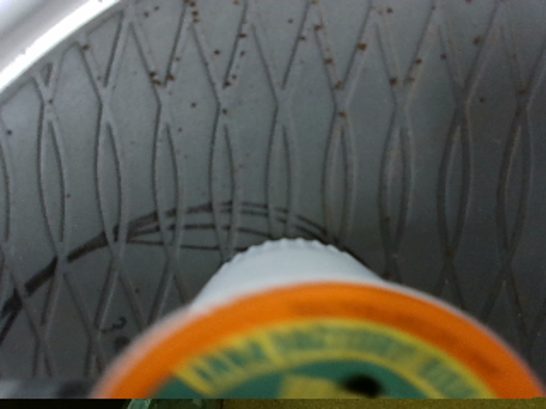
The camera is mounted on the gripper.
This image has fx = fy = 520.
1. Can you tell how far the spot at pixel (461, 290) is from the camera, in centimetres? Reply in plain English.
The range from the camera to the spot at pixel (461, 290) is 9.2 centimetres.
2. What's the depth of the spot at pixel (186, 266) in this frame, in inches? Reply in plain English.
From the viewpoint of this photo, the spot at pixel (186, 266) is 3.7 inches away.
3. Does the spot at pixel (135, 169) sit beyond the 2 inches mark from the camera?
Yes.
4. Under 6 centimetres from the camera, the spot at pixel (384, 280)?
No.
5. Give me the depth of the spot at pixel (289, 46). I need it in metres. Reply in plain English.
The spot at pixel (289, 46) lies at roughly 0.086 metres from the camera.
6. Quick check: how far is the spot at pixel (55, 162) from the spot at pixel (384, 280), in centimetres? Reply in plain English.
The estimated distance from the spot at pixel (384, 280) to the spot at pixel (55, 162) is 6.2 centimetres.
